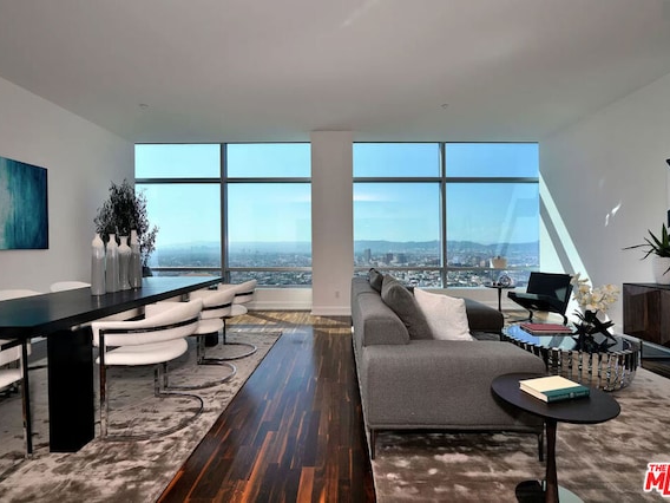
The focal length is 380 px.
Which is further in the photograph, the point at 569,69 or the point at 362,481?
the point at 569,69

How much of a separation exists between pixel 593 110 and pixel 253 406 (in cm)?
591

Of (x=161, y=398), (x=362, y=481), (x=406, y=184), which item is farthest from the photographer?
(x=406, y=184)

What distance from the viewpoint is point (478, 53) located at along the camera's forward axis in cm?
373

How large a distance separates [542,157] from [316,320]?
194 inches

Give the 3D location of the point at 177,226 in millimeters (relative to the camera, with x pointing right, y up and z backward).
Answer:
(-2976, 477, -7017)

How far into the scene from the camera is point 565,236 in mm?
6253

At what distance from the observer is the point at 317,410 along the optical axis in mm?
2687

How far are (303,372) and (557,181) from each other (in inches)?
215

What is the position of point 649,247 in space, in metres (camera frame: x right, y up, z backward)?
(3.78, 0.05, -4.67)

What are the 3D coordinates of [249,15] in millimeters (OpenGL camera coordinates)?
(-699, 1917, -3050)

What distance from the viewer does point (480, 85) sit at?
4499mm

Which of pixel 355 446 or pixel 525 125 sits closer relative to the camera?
pixel 355 446

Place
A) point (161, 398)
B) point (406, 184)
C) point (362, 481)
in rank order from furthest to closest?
point (406, 184) → point (161, 398) → point (362, 481)

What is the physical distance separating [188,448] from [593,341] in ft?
10.4

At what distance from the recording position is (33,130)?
4.52 m

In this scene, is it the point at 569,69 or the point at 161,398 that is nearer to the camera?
the point at 161,398

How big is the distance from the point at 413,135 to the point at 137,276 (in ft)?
15.9

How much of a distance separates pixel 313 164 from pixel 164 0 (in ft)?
11.7

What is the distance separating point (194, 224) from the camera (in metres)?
7.02

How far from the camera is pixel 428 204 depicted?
708cm

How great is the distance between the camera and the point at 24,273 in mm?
4363

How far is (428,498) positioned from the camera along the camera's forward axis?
5.71ft
